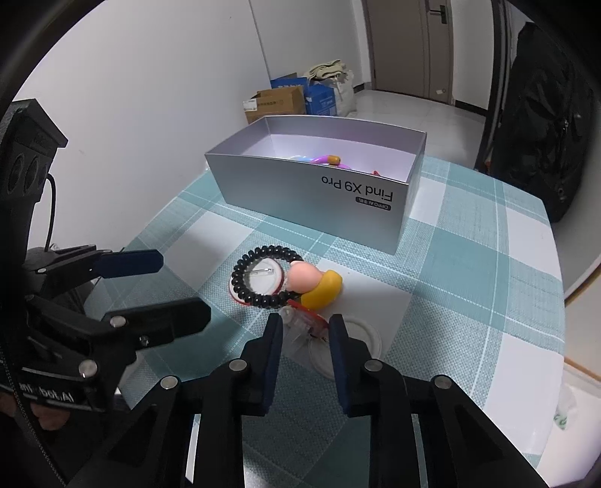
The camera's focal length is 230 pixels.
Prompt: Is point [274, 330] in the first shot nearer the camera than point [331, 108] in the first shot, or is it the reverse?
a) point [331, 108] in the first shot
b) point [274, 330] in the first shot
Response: b

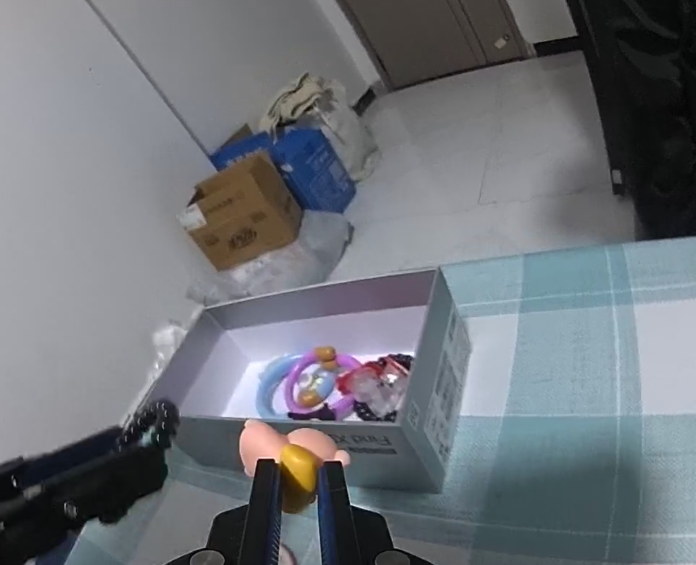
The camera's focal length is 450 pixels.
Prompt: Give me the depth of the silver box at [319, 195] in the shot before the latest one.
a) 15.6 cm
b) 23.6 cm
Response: a

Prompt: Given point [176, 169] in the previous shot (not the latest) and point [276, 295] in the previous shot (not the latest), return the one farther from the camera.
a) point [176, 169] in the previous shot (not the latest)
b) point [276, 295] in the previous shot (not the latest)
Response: a

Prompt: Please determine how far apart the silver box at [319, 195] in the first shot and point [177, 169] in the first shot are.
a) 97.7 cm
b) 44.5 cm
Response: a

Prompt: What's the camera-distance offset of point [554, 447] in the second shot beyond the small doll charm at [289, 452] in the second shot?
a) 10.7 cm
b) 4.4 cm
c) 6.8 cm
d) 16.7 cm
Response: c

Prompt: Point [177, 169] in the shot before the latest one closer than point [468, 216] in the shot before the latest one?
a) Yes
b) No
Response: b

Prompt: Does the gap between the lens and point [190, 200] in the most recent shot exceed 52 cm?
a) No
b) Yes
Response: b

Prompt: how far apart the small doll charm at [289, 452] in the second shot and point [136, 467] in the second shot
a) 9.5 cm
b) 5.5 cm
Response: b

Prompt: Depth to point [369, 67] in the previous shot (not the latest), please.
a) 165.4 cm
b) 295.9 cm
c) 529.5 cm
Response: a

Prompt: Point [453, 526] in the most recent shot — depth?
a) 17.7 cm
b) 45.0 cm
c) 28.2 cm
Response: a

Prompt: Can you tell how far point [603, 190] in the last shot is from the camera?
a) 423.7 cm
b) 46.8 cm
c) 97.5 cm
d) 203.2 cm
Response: c

